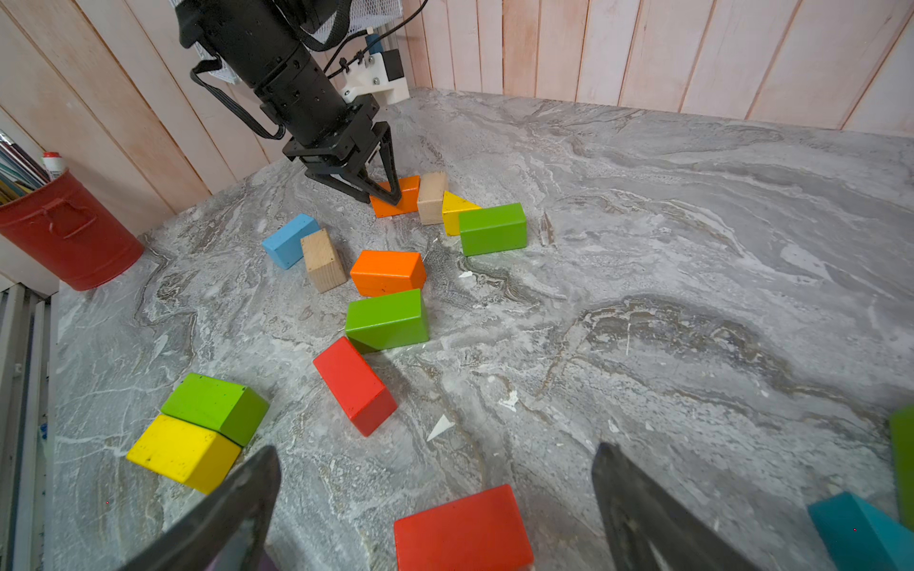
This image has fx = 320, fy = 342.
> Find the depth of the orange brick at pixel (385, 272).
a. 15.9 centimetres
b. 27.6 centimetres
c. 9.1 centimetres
b.
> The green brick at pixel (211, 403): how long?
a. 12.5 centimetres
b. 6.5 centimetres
b.
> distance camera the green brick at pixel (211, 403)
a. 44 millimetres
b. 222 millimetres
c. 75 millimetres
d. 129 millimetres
b.
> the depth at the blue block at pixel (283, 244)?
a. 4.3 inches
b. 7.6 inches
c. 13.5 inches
c.
